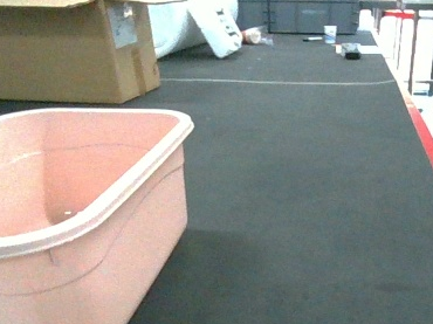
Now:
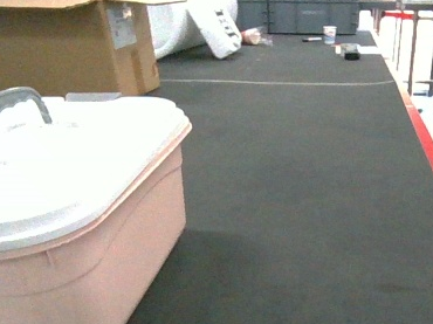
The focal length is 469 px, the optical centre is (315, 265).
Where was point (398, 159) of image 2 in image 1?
[399, 159]
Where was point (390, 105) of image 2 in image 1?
[391, 105]
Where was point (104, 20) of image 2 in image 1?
[105, 19]
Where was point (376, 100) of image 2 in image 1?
[376, 99]
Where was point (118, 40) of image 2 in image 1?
[119, 39]
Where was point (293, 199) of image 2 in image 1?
[294, 198]
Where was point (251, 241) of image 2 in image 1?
[252, 240]
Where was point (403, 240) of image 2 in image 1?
[404, 239]
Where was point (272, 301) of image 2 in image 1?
[273, 300]
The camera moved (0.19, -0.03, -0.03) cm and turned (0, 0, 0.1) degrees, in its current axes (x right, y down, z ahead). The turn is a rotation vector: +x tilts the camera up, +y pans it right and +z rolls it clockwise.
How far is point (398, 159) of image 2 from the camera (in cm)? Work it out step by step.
Match in image 1: (399, 159)
Lens distortion: small
Without the rotation = (399, 159) rotated by (0, 0, -0.1) degrees = (399, 159)
Parallax in x = 399 - 398 = 1 px, too small to triangulate
Estimated depth ≈ 87.9 cm
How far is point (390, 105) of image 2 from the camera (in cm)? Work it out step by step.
Match in image 1: (391, 105)
Lens distortion: small
Without the rotation = (391, 105) rotated by (0, 0, -0.1) degrees = (391, 105)
Parallax in x = 391 - 390 = 1 px, too small to triangulate
Estimated depth ≈ 124.2 cm
